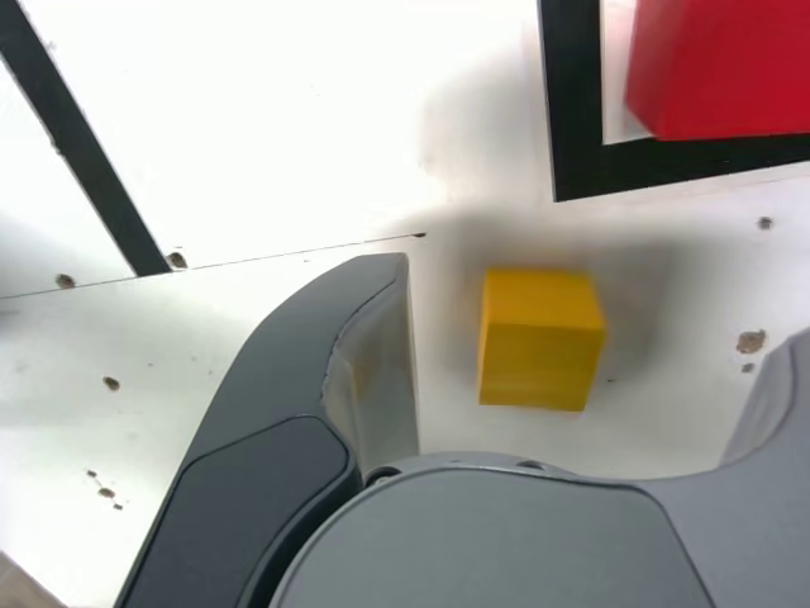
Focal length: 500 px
Rotate the picture 270 degrees clockwise. Does the red cube @ (718, 66) end up below or above the yellow cube @ (544, 332)?
Above.
Suppose the red cube @ (718, 66) is to be moved into the yellow cube @ (544, 332)'s column of the photo. Is the needed shift toward the right?
No.
